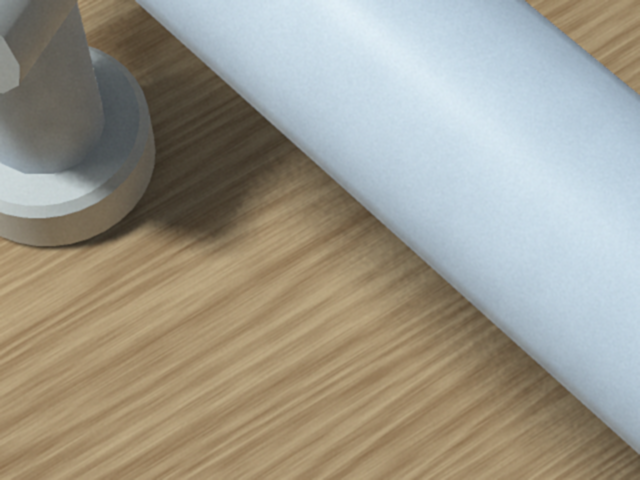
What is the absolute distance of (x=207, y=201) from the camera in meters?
0.75

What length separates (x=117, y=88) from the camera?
2.428 ft

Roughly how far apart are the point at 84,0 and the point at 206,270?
0.537ft

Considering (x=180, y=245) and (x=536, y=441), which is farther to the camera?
(x=180, y=245)

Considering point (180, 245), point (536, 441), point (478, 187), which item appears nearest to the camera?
point (478, 187)

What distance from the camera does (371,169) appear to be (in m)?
0.33

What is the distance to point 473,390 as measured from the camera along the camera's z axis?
27.86 inches

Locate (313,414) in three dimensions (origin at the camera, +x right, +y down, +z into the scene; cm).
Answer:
(-0.3, 7.6, 70.3)

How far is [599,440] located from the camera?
0.70m

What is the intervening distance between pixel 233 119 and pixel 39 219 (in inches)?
4.39

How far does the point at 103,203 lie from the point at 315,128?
397 millimetres

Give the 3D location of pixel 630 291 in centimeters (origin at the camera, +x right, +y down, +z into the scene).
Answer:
(5.8, 1.0, 30.5)

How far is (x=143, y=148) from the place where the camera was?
28.72 inches

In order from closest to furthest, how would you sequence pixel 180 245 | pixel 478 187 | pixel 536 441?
pixel 478 187 → pixel 536 441 → pixel 180 245

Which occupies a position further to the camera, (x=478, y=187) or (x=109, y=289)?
(x=109, y=289)

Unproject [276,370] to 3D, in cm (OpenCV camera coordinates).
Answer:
(-1.9, 5.7, 71.3)

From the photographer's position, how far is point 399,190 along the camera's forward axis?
1.073ft

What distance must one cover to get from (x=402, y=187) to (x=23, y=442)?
41.2cm

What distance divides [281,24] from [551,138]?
6.1 cm

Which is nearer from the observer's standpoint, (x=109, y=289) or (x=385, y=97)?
(x=385, y=97)

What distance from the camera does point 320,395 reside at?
70.7 cm

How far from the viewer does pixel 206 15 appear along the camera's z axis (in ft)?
1.12
